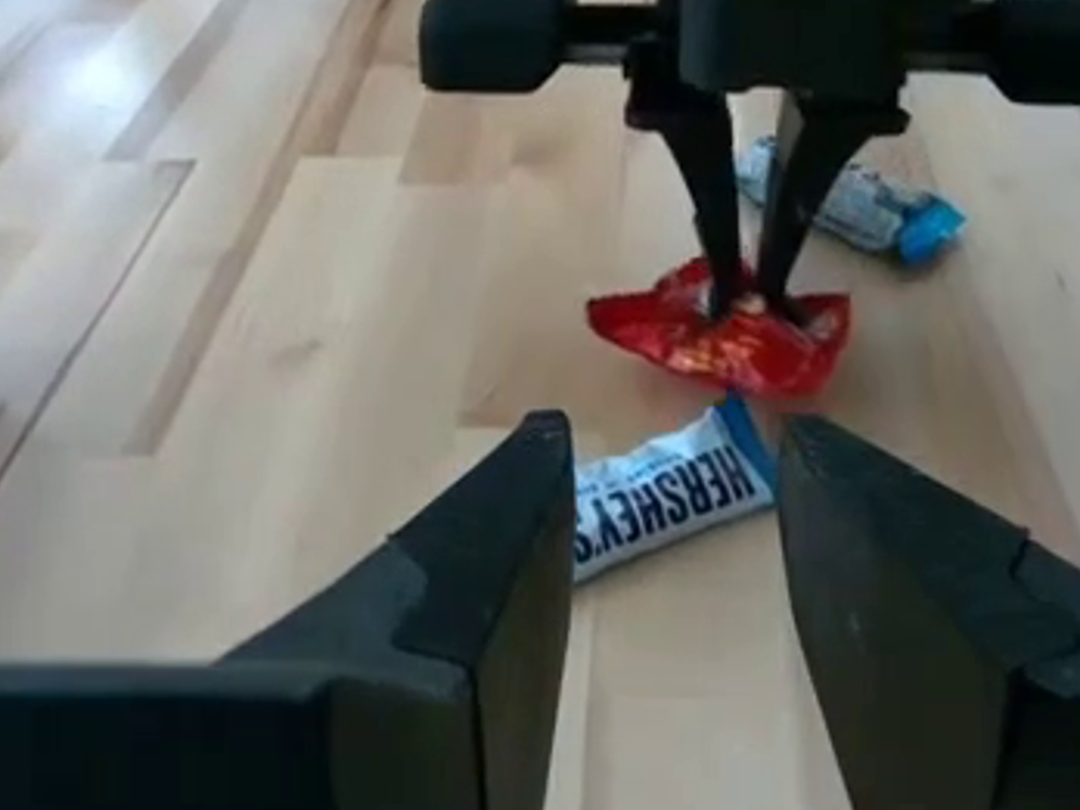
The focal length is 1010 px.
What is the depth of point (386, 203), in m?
0.38
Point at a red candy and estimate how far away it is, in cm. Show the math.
Location: (768, 358)
Edge pixels: (606, 295), (834, 355)
Size in the image = sqrt((834 - 606)^2 + (355 - 295)^2) = 236 px
Actual size: about 6.9 cm
Depth = focal length * actual size / size in the image = 1010 * 6.9 / 236 = 29.5 cm
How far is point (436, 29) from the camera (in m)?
0.27
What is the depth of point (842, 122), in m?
0.27
